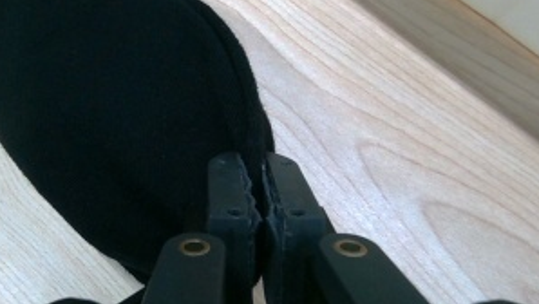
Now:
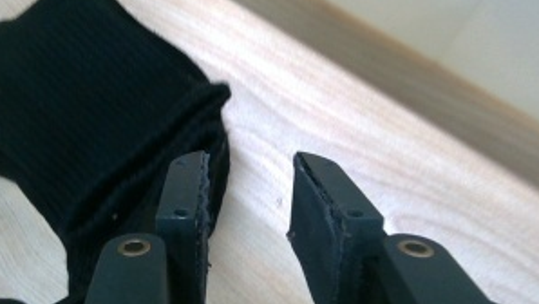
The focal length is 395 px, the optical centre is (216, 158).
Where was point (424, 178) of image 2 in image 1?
[461, 159]
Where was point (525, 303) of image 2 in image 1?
out of view
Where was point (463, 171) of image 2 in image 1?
[508, 154]
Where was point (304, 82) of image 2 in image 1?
[330, 32]
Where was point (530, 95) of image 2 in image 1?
out of view
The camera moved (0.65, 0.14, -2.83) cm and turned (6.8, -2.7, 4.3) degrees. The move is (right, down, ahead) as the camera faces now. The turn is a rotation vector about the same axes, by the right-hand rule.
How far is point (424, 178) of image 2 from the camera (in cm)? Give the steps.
Same point in image 1: (461, 159)
Lens distortion: small
Without the rotation = (461, 159) rotated by (-6.8, 2.7, -4.3) degrees = (490, 187)
Shift in x = 490 - 424 = 66 px
Pixels from centre = 490 - 216 = 274 px
Depth = (focal length · move right - pixels from centre · move ahead) / shift = (395 · 0.65 - 274 · (-2.83)) / 66 = (256.75 - (-775.42)) / 66 = 1032.17 / 66 = 15.6 cm
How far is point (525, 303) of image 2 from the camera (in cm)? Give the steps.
Same point in image 1: out of view, so can't triangulate
Depth by eye ≈ 13.7 cm
